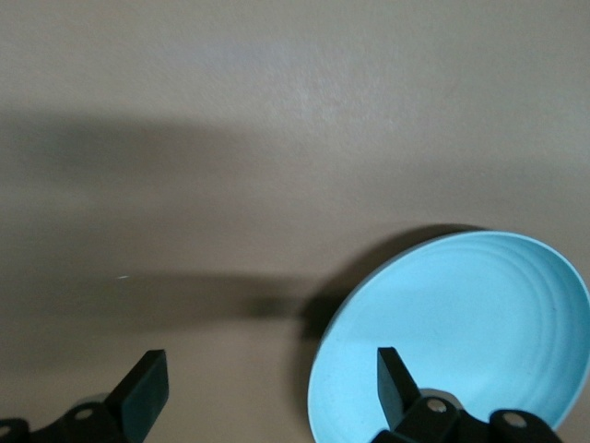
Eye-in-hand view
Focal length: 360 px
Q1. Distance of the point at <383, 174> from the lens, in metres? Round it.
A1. roughly 0.20 metres

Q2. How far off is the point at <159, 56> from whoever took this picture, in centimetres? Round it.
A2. roughly 17 centimetres

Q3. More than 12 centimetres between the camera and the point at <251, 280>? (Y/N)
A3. Y

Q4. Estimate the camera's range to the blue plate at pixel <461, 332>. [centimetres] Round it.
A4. roughly 24 centimetres

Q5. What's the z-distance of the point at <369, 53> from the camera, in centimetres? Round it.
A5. roughly 19 centimetres

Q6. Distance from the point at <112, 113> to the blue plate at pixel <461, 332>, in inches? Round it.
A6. roughly 10 inches

